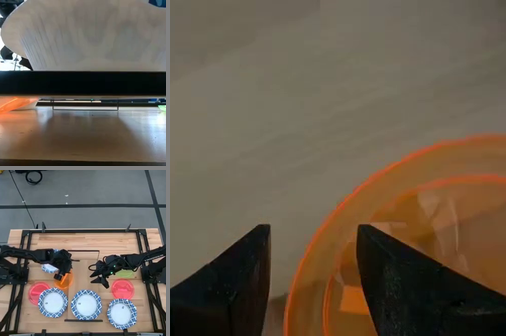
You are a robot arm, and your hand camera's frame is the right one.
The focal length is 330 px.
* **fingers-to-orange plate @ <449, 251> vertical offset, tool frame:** 0.7in down
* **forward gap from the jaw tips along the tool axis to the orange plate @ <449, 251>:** 0.8in
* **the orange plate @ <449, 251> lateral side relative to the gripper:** Right
